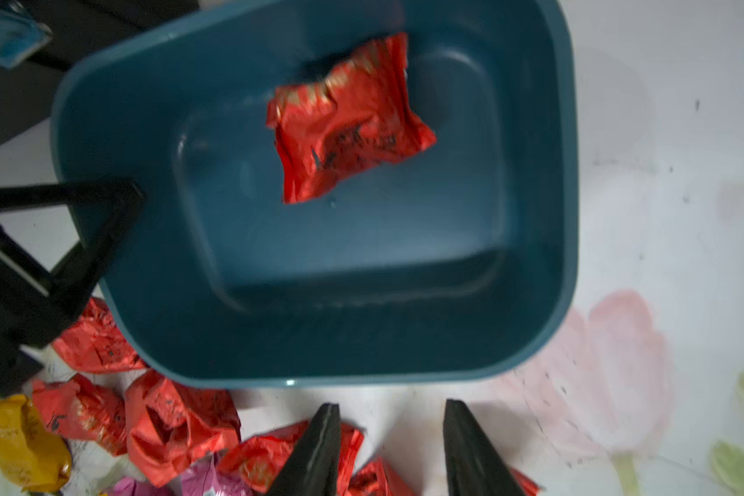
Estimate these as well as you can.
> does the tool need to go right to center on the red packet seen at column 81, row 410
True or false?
false
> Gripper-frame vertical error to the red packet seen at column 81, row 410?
5.7in down
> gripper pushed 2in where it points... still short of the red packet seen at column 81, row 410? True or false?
true
